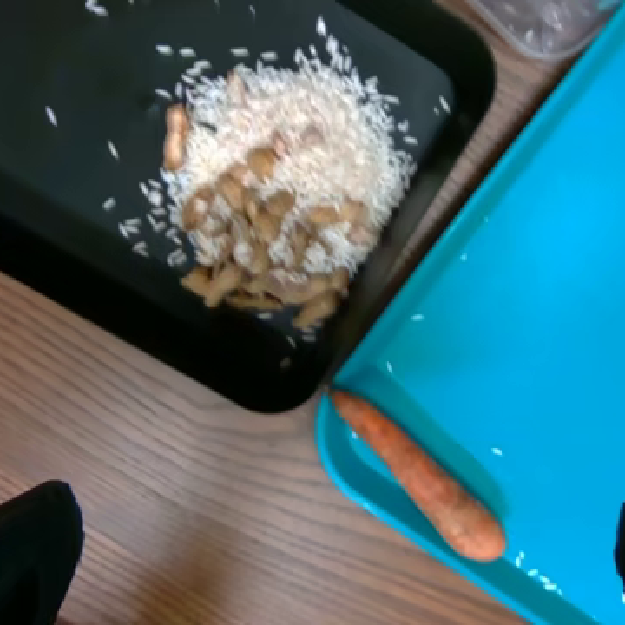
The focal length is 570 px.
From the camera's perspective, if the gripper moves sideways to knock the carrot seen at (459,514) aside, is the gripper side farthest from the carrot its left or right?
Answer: Left.
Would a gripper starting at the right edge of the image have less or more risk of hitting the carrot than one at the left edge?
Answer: More.
